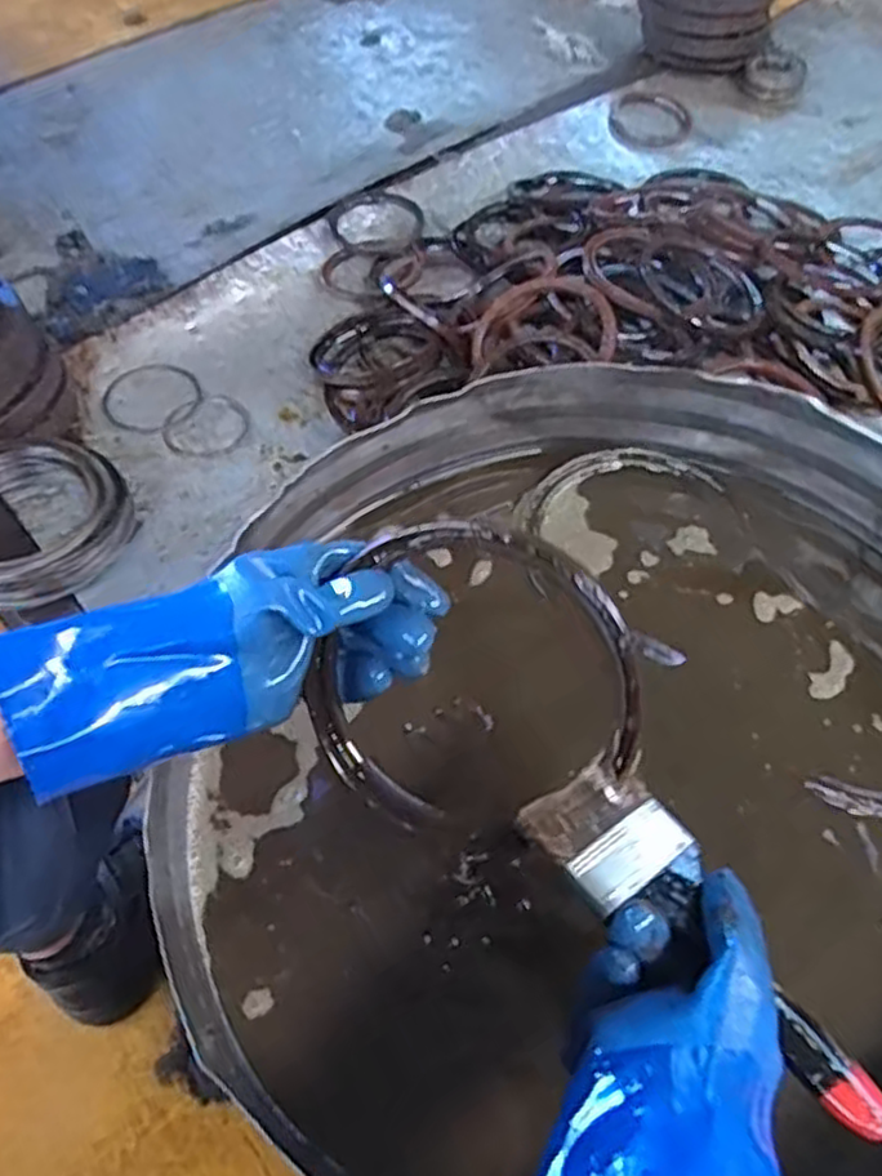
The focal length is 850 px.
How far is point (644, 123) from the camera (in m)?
1.483
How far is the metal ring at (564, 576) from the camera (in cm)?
44.8
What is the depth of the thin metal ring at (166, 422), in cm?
109.5
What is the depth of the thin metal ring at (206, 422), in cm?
106.7
